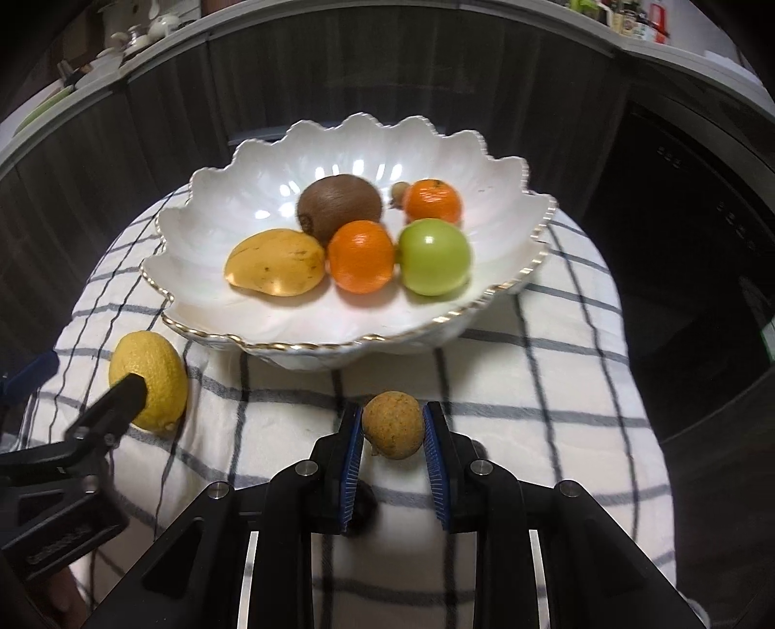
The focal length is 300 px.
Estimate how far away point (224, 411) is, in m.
0.155
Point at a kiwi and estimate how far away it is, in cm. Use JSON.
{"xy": [332, 202], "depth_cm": 18.5}
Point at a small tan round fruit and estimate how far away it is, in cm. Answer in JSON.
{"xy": [391, 420], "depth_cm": 10.4}
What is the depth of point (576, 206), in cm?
65.0
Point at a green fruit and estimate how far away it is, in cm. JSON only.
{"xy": [434, 252], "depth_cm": 16.4}
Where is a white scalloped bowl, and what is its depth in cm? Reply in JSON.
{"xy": [324, 328], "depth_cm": 18.1}
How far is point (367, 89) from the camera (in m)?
0.508
